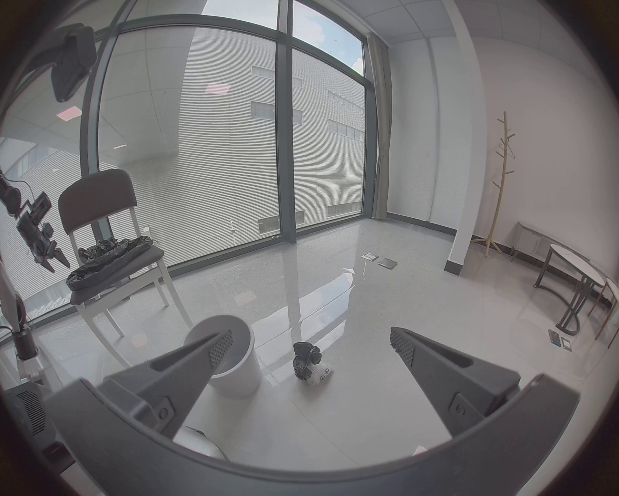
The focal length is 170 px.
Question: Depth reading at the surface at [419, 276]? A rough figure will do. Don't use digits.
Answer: forty-three inches

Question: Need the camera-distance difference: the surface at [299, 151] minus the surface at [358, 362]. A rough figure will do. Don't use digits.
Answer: thirty-eight inches

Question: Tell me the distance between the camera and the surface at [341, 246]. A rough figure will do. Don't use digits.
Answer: sixty-two inches

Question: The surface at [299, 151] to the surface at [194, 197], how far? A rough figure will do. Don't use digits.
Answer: forty-two inches

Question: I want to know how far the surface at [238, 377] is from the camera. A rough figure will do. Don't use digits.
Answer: fourteen inches

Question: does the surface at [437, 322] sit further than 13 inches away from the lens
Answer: yes

